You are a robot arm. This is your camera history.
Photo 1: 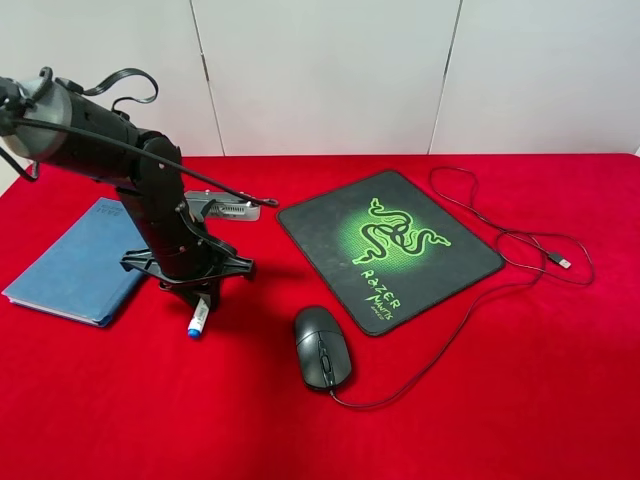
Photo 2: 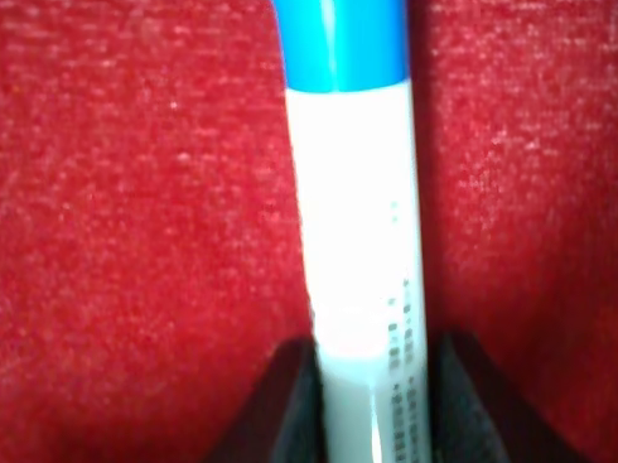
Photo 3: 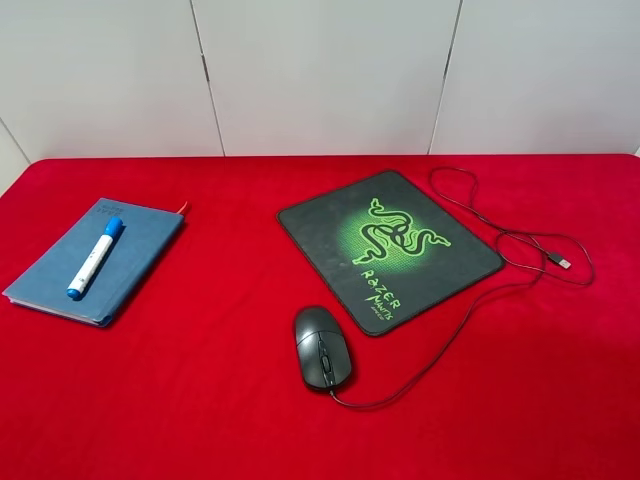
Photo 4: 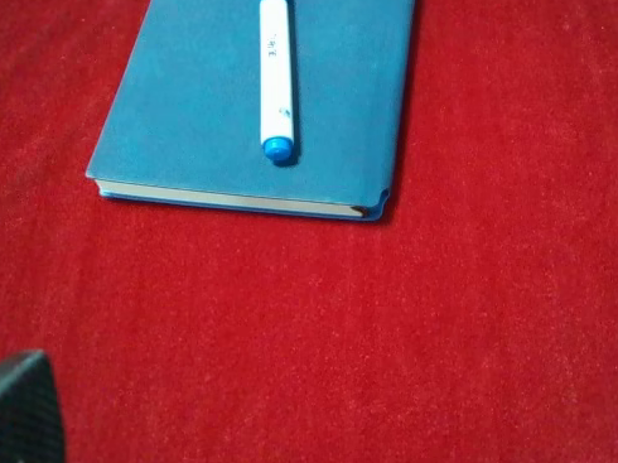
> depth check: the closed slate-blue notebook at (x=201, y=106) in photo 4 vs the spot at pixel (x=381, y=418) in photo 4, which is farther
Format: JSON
{"result": "closed slate-blue notebook at (x=201, y=106) in photo 4"}
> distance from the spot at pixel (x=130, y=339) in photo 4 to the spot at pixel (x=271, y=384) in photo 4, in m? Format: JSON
{"result_m": 0.070}
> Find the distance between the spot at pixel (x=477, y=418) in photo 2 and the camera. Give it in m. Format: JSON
{"result_m": 0.085}
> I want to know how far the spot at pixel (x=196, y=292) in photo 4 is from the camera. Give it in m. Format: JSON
{"result_m": 0.369}
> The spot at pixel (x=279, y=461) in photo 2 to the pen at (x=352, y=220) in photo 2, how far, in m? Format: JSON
{"result_m": 0.027}
